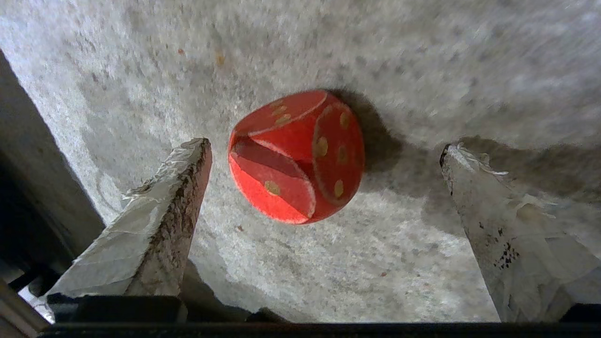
**Question:** 500 mm — is point <72, 119> closer than that to the camera? Write 1 for yes and 0 for no.
**Answer:** 1

**Question:** camera to the red die at pixel <296, 157> distance pls
Give it in millimeters.
**Answer:** About 110 mm

**Question:** Give the depth of point <303, 110> relative to the camera. Give it in millimeters.
**Answer:** About 122 mm

**Question:** how far is it the red die at pixel <296, 157> to point <14, 58>
Give it in millimeters.
**Answer:** About 366 mm

**Question:** Work out which of point <558, 173> and point <515, 222> is closer to the camera.
**Answer:** Point <515, 222>

**Question:** camera to point <375, 260> distance pls
Give it in millimeters.
**Answer:** About 204 mm

**Question:** Please report how much more distance separates the camera from point <14, 58> than from point <378, 215>. Give it in millimeters.
**Answer:** About 126 mm

